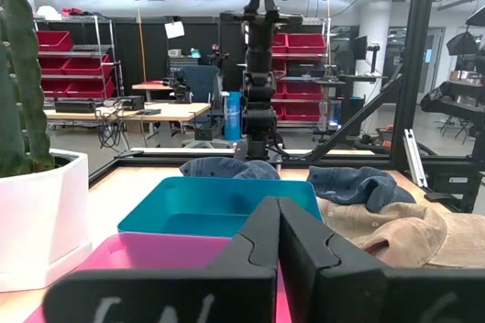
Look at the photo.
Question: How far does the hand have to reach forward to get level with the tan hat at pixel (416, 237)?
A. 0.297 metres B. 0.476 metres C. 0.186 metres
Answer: C.

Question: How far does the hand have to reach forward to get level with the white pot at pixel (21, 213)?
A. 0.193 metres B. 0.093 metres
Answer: A.

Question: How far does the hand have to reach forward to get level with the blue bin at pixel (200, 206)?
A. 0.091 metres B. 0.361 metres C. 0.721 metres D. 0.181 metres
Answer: B.

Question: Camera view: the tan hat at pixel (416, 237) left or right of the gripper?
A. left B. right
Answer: B.

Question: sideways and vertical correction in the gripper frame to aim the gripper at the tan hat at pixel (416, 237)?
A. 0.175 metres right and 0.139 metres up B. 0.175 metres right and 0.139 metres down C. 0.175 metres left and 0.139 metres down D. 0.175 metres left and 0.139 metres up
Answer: B.

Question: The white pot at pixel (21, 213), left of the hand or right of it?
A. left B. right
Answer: A.

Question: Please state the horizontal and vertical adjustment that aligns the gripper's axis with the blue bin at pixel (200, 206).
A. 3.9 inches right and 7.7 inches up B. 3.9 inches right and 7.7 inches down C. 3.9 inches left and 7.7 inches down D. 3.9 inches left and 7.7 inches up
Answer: C.

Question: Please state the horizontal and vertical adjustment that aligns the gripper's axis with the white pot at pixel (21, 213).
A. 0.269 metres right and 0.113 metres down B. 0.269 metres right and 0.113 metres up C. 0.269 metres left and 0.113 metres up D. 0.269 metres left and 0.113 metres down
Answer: D.

